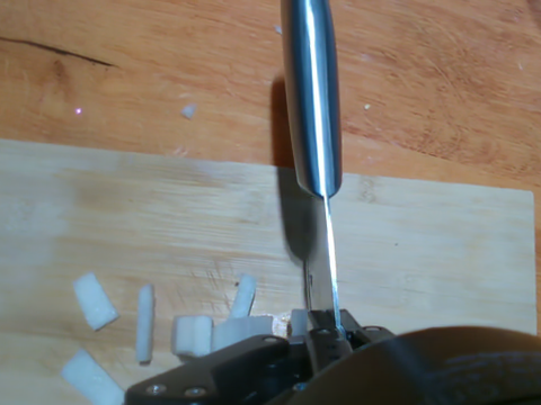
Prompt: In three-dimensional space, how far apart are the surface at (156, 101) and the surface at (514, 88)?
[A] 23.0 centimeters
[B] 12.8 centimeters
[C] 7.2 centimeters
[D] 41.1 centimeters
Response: A

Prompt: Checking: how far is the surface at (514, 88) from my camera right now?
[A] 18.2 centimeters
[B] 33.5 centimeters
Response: B

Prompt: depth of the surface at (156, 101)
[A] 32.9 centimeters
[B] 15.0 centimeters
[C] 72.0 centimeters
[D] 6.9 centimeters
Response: A

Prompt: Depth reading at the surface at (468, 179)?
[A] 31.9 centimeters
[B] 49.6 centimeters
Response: A

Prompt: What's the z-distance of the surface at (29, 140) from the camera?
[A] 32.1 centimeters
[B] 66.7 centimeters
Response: A

